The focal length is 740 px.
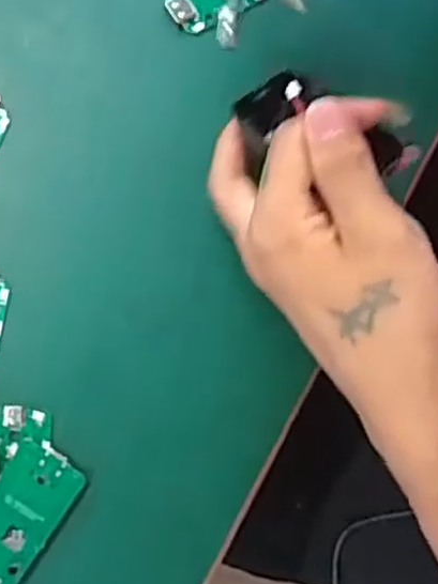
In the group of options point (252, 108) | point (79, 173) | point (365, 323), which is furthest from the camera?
point (79, 173)

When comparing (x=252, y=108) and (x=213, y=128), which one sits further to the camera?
(x=213, y=128)

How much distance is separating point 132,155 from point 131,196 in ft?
0.07

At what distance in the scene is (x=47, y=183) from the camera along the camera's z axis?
1.146ft

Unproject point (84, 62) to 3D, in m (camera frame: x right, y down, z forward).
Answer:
(-0.067, -0.114, 0.355)

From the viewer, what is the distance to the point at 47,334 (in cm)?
33.9

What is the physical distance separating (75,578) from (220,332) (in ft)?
0.41

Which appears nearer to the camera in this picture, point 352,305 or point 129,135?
point 352,305

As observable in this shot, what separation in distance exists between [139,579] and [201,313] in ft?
0.39

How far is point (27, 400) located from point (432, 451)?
0.561 feet

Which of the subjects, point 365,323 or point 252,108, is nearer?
point 365,323

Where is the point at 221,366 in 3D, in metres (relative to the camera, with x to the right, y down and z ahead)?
(0.001, 0.034, 0.352)

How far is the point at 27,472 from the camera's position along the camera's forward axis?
1.062 ft

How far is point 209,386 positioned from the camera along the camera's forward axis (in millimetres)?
350

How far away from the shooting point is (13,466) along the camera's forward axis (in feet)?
1.06

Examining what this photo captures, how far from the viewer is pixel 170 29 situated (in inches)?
14.17

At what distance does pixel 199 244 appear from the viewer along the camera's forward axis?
0.36 m

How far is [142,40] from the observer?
1.177 ft

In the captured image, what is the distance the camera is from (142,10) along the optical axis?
0.36 m

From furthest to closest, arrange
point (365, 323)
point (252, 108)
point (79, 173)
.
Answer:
point (79, 173) → point (252, 108) → point (365, 323)

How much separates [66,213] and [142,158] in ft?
0.15

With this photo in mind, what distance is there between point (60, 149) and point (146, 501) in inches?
6.60

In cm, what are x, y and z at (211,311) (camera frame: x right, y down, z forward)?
(-0.4, 0.9, 35.9)
